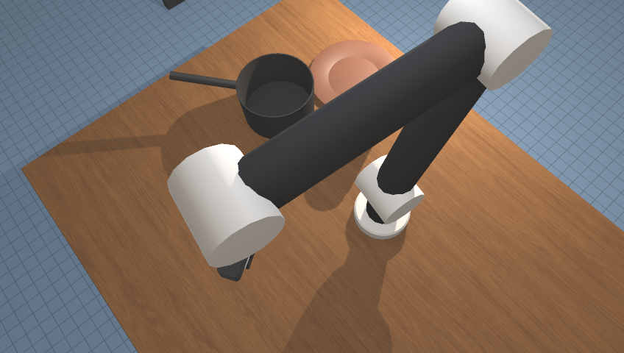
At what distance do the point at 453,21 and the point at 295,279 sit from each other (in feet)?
2.180

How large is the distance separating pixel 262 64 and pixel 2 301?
1.353 m

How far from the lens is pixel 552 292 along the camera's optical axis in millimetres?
983

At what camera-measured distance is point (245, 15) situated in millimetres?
2180

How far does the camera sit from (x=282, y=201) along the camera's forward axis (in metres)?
0.521

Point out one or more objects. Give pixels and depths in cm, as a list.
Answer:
- pot (268, 91): 123.1 cm

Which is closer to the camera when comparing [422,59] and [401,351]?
[422,59]

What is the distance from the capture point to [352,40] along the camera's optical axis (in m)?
1.287

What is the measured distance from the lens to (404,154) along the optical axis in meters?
0.782

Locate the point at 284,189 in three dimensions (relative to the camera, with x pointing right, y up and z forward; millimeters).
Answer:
(-32, -15, 511)

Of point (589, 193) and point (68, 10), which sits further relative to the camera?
point (68, 10)

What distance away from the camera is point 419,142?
74.0cm

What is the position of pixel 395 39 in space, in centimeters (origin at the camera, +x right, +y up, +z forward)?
(40.1, 65.9, 208.8)

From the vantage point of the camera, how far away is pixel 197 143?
117.2 cm

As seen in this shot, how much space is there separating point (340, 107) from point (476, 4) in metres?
0.223

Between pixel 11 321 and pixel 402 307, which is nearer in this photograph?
pixel 402 307

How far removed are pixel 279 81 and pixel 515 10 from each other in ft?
2.587

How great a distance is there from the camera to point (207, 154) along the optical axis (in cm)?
50.7
